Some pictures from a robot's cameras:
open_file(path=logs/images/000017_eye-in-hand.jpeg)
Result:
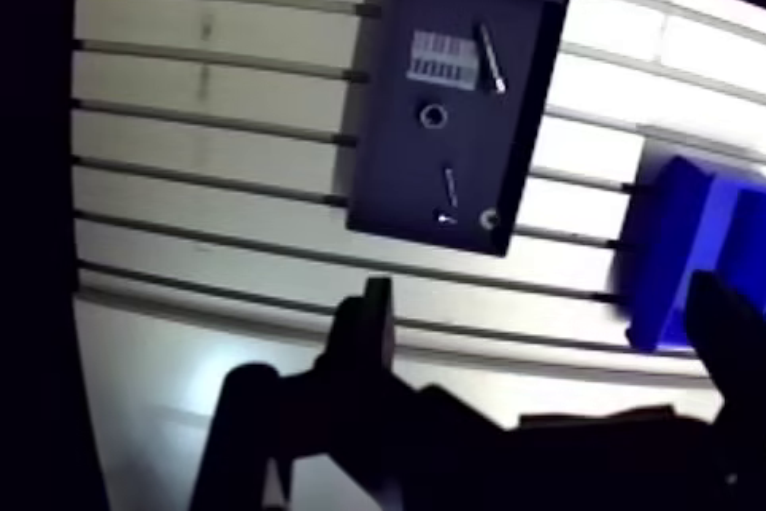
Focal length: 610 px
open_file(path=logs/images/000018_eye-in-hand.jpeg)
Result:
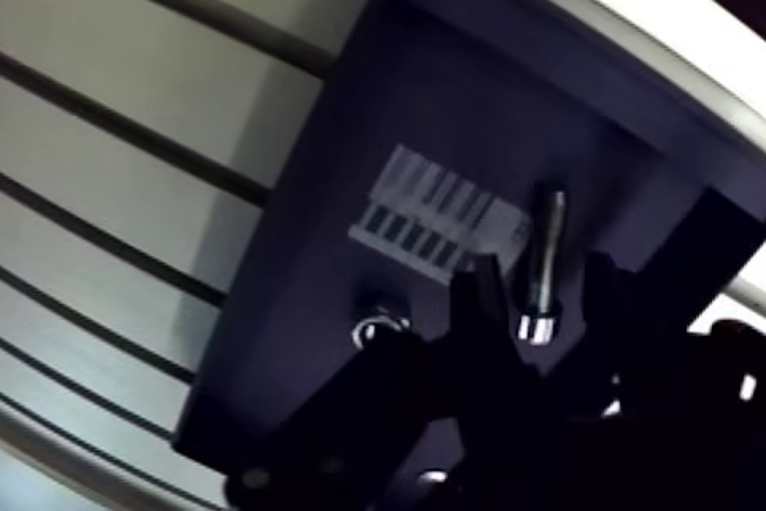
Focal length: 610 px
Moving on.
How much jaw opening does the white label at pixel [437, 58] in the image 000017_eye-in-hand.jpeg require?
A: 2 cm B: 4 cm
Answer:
B
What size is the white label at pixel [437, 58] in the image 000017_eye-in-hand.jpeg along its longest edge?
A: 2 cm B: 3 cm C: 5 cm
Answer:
C
